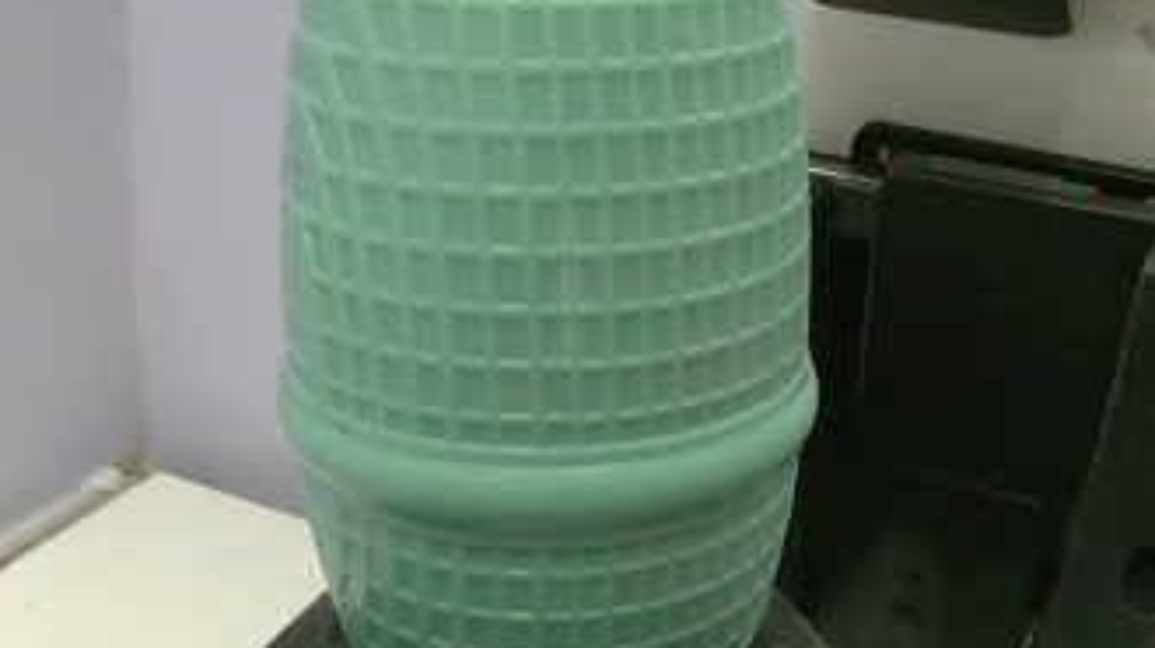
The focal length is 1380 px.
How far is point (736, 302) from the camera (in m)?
0.105
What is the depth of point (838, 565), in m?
0.242
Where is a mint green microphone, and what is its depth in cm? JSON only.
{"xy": [547, 397], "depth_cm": 10.2}
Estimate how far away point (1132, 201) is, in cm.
19.2
